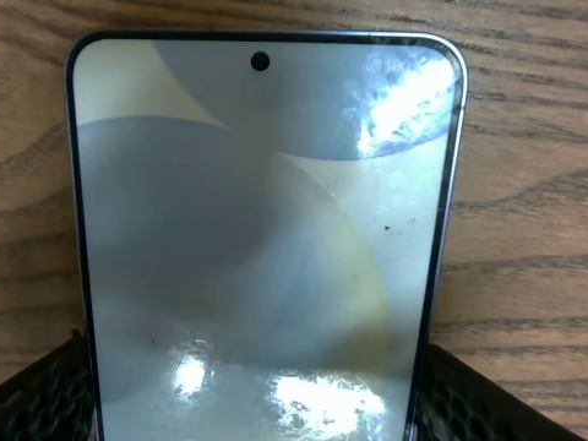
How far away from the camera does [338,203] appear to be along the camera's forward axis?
0.080m

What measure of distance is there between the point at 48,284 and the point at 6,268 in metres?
0.011

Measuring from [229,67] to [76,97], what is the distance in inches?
1.20

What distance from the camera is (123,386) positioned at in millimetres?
89

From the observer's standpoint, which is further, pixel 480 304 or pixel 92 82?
pixel 480 304

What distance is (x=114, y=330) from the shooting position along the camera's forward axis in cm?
8.5

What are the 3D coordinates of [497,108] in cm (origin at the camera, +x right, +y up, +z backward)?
(4.3, 2.4, -8.8)

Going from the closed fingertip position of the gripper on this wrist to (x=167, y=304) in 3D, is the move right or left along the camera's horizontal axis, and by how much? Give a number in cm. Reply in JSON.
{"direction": "left", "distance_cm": 1.8}

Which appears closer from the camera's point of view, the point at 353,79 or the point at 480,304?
the point at 353,79

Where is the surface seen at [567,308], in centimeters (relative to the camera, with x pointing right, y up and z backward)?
(6.5, -2.1, -10.0)

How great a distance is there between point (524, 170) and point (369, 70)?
0.044 m

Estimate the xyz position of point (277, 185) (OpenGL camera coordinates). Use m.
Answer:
(-0.003, 0.007, -0.078)

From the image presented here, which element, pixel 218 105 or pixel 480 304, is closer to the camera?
pixel 218 105

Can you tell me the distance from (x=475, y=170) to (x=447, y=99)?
0.072ft

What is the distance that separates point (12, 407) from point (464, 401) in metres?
0.077

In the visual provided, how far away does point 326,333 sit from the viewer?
3.43 inches

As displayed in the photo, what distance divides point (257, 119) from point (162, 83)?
19mm

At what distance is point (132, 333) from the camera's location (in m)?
0.085

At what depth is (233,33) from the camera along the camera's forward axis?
0.239 feet

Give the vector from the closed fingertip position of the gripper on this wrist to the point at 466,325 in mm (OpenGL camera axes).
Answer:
(51, 8, -6)

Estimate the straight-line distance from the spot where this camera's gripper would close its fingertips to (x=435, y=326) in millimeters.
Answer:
45

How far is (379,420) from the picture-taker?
0.094 meters

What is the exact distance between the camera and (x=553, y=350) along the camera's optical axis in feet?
0.338

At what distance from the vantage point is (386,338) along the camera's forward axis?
8.8 cm
